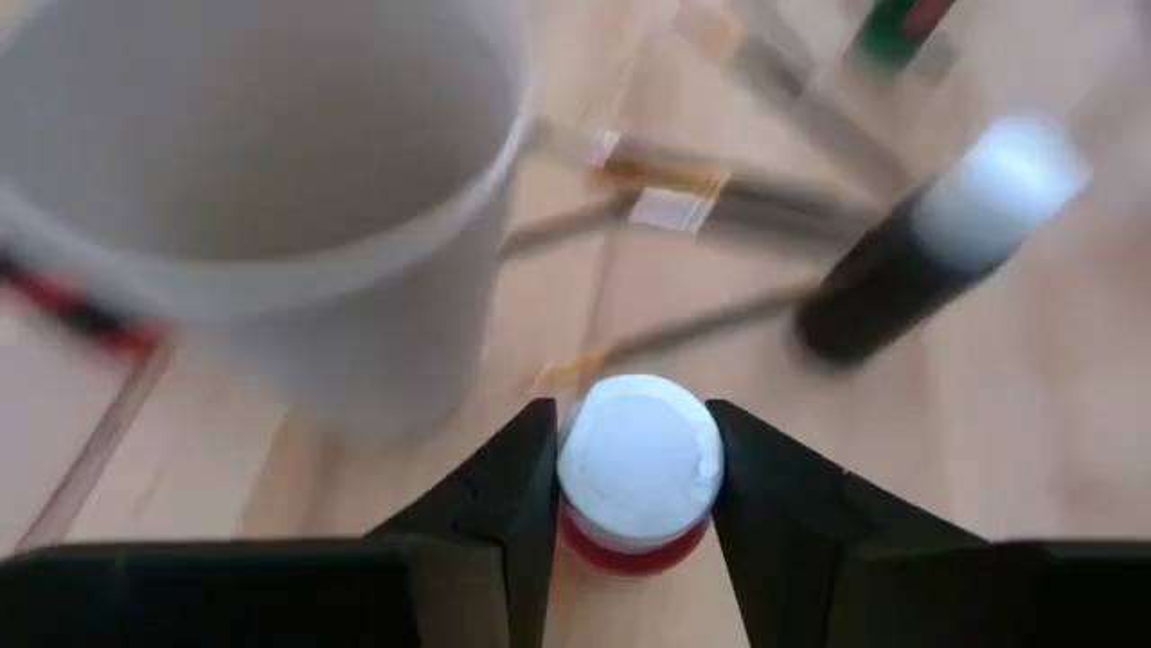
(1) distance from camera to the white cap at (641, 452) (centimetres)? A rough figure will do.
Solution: 9 centimetres
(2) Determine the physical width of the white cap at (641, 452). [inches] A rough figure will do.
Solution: 1 inch
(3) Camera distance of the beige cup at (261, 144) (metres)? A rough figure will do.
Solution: 0.14 metres
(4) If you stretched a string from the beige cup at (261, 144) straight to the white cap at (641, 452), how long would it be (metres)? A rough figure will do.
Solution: 0.12 metres
